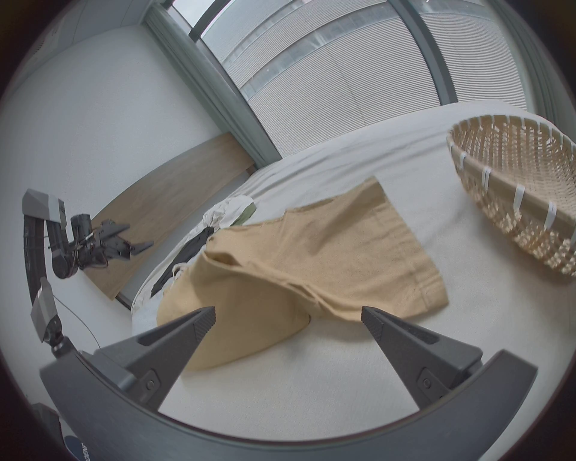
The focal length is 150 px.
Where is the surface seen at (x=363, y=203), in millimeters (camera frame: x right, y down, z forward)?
(117, -44, 222)

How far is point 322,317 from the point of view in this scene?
14.6 cm

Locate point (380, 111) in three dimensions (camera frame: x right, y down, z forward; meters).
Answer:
(0.630, -0.809, 0.787)

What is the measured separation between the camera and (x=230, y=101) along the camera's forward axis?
98.5 cm

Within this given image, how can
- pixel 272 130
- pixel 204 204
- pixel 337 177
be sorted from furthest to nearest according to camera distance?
pixel 272 130
pixel 204 204
pixel 337 177

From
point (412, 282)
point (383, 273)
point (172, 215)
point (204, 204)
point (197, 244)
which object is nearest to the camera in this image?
point (412, 282)

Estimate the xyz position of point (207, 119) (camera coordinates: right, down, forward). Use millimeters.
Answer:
(-739, -1031, 1141)

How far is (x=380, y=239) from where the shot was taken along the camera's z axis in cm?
17.6

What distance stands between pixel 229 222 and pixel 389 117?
118.5cm

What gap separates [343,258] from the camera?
19.0 centimetres

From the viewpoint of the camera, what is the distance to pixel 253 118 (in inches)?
43.56

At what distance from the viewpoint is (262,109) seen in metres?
1.110

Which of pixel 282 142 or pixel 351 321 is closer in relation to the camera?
pixel 351 321

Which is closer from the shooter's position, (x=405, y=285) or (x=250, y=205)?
(x=405, y=285)

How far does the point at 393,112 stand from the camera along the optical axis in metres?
0.749

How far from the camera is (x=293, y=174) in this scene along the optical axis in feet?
2.014

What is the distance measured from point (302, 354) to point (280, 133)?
1440 millimetres

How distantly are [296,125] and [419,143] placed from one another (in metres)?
1.057

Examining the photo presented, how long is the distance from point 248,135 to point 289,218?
1199 mm

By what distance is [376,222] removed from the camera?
19.9 cm

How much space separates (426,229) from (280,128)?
1.359 metres

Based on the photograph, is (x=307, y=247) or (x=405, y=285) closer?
(x=405, y=285)

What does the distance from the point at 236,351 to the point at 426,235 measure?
257 mm
